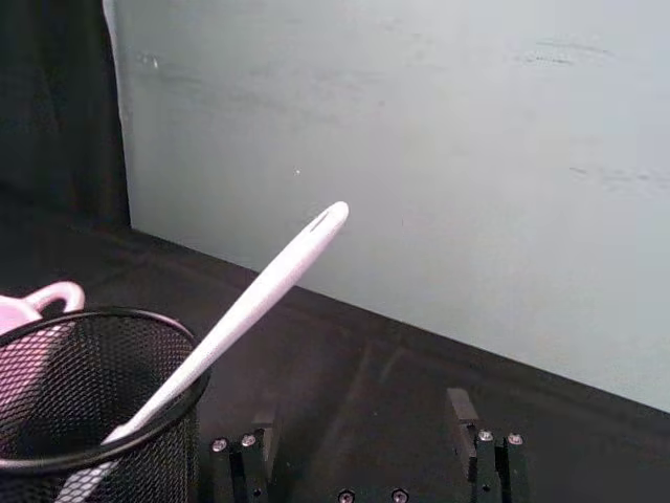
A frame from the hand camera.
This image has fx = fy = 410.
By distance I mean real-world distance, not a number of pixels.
<question>Judging from the image, how far is pixel (381, 113) from pixel (30, 335)?</question>
<answer>56.5 cm</answer>
<question>Judging from the image, how far is pixel (70, 471) from pixel (514, 309)?</question>
<answer>65.9 cm</answer>
<question>Judging from the image, how far is pixel (382, 373) from pixel (146, 476)?</question>
<answer>21.3 cm</answer>
<question>From where the camera stands, is pixel (107, 197) or pixel (146, 476) closer?</question>
<answer>pixel (146, 476)</answer>
